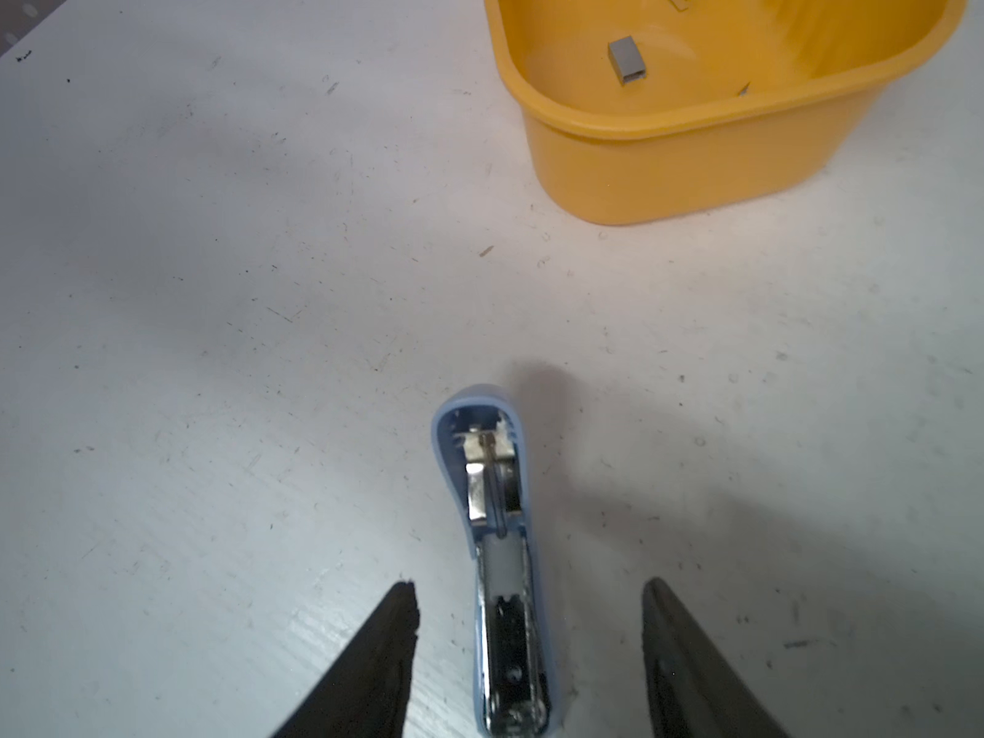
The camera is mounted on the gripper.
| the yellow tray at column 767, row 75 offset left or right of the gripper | 12.7 cm to the right. |
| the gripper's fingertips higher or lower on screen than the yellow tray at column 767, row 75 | Lower. |
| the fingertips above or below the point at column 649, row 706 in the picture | Above. |
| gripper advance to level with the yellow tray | 19.3 cm. |
